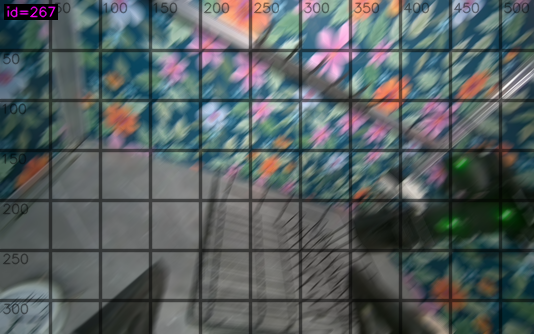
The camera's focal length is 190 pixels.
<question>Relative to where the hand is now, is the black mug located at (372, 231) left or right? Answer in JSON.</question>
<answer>{"result": "right"}</answer>
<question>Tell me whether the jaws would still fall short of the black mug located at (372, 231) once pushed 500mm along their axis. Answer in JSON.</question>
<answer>{"result": false}</answer>
